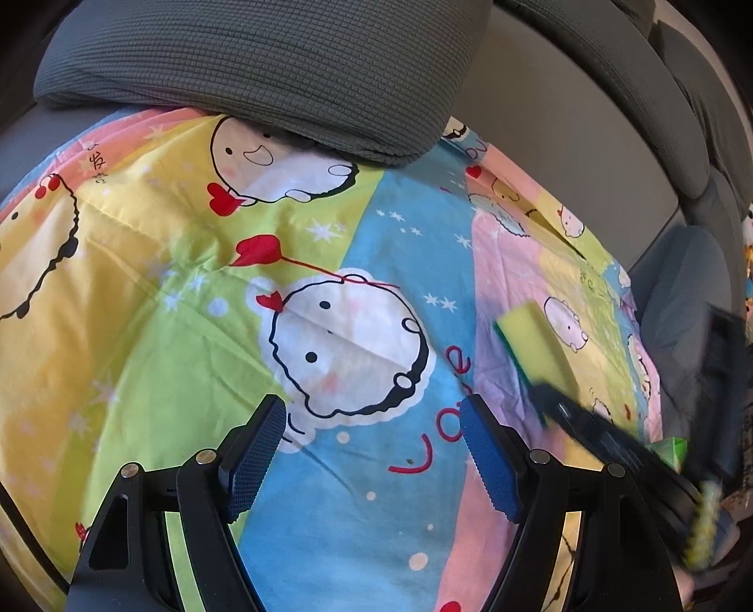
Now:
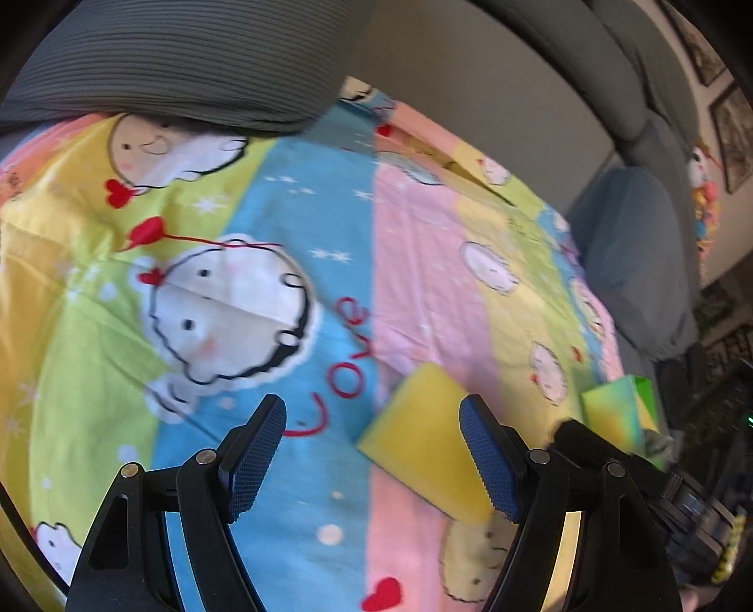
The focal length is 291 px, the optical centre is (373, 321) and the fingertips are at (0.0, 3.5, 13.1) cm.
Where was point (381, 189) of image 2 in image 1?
[478, 237]
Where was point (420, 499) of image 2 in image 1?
[493, 536]
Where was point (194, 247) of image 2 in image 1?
[312, 275]
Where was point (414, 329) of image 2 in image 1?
[507, 382]
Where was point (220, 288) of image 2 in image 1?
[343, 323]
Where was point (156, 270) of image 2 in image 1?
[275, 294]
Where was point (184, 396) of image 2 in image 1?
[301, 427]
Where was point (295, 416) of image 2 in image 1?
[405, 454]
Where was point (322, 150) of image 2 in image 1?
[425, 189]
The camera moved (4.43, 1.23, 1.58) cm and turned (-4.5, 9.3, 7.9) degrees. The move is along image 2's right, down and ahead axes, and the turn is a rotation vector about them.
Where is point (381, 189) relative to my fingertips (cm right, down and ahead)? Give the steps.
Match in image 1: (478, 237)
Lens distortion: too large to triangulate
Depth: about 29.4 cm
Right of the camera: about 0.9 cm
Down from the camera: about -14.4 cm
Offset = (right, down, depth) - fingertips = (0.9, -14.4, 29.4) - (0.0, 3.5, 13.1) = (0.9, -17.9, 16.3) cm
Between the fingers? no
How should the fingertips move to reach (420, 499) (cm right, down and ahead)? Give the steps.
Match in image 1: (493, 536)
Lens distortion: too large to triangulate
Depth: about 15.2 cm
Right of the camera: about 2.9 cm
Down from the camera: about 10.9 cm
Offset = (right, down, depth) - fingertips = (2.9, 10.9, 15.2) - (0.0, 3.5, 13.1) = (2.9, 7.4, 2.1) cm
Between the fingers? no
